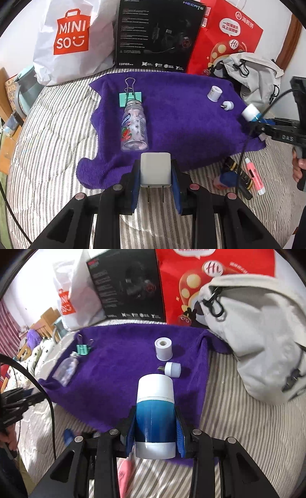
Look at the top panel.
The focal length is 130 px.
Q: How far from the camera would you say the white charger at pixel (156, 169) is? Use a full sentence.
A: Along the camera's viewing axis, the white charger at pixel (156, 169) is 0.099 metres out.
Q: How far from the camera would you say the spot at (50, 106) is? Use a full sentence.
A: Along the camera's viewing axis, the spot at (50, 106) is 0.214 metres out.
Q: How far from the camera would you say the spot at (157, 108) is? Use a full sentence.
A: Along the camera's viewing axis, the spot at (157, 108) is 0.241 metres out.
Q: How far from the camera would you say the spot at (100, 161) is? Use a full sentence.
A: Along the camera's viewing axis, the spot at (100, 161) is 0.125 metres out.
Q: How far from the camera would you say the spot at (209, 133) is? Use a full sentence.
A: Along the camera's viewing axis, the spot at (209, 133) is 0.223 metres out.
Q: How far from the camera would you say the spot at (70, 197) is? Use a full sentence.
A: Along the camera's viewing axis, the spot at (70, 197) is 0.123 metres out.
